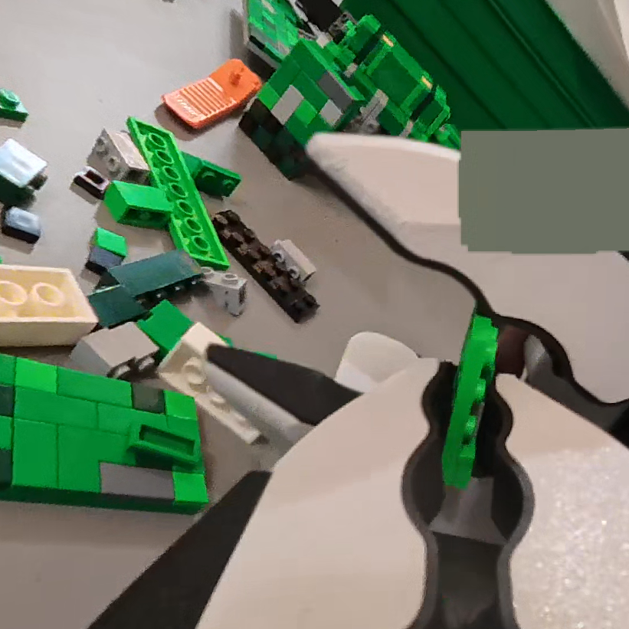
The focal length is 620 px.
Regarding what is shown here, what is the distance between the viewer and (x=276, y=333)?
0.748 feet

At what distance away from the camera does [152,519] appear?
151 millimetres

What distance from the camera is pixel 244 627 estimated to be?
71 millimetres

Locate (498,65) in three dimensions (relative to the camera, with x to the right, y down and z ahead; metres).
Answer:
(0.140, -0.179, 0.470)

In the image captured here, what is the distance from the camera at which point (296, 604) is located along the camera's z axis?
7.2cm

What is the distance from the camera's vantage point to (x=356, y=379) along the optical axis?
0.559ft

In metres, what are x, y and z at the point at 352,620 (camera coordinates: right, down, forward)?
(0.004, 0.036, 0.068)

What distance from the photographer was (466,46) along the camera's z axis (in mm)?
473

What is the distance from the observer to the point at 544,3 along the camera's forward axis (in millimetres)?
441

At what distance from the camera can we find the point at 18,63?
242 millimetres

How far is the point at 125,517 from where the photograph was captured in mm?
148

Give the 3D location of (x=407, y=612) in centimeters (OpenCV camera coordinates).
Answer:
(1.1, 3.5, 6.8)
